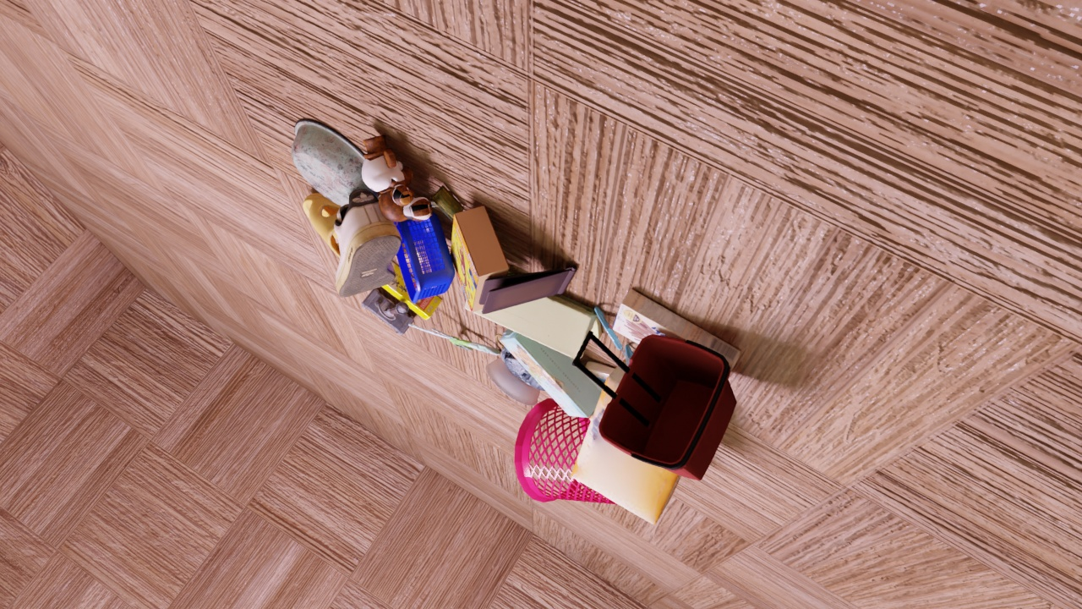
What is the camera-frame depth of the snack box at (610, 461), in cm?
110.5
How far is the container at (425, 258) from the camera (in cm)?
107.2
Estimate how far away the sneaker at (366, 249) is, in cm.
109.0
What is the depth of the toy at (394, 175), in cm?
97.1
